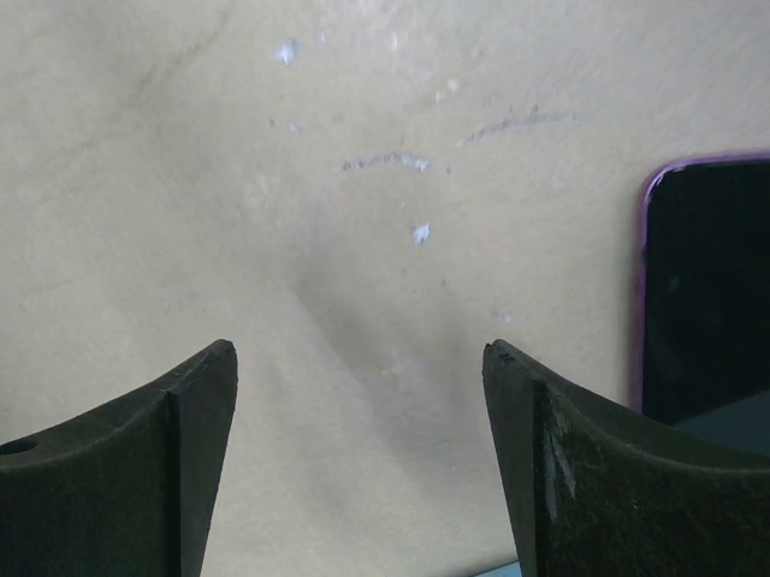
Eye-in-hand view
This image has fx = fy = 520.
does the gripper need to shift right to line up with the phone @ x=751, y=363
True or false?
true
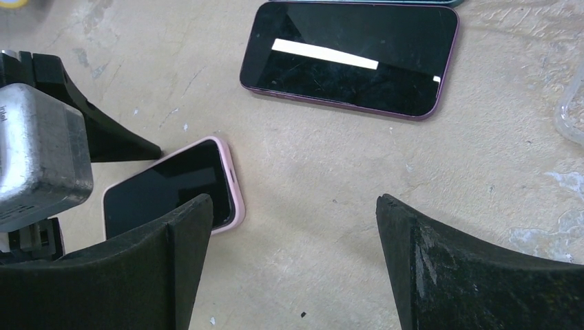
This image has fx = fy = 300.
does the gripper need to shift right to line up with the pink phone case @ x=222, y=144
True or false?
false
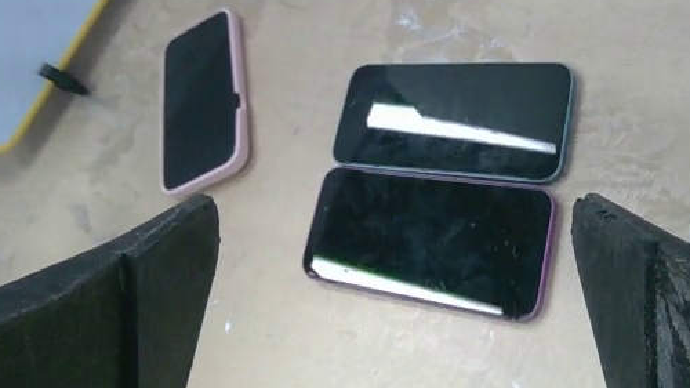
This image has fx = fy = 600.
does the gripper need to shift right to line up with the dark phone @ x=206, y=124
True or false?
false
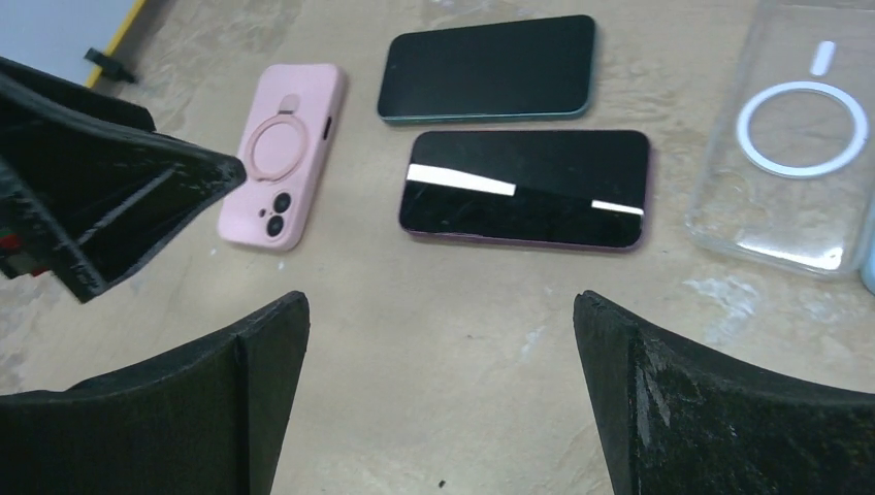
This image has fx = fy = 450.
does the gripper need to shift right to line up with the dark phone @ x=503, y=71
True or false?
true
